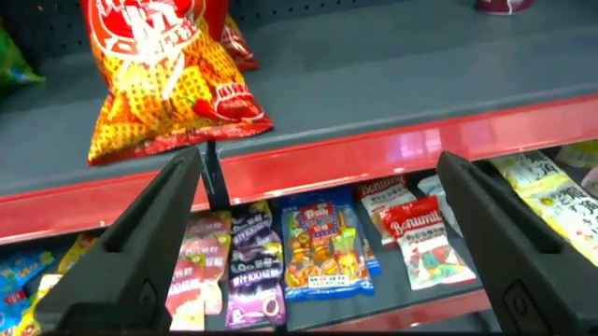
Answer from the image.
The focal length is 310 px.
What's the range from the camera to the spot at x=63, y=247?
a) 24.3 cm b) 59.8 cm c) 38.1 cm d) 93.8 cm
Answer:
b
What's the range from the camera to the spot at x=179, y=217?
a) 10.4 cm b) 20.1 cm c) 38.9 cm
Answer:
a
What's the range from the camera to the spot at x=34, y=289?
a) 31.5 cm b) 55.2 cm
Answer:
b
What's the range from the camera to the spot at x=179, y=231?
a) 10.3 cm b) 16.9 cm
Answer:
a
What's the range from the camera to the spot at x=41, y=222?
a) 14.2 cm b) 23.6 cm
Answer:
b
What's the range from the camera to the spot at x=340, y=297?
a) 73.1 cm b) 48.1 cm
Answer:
b
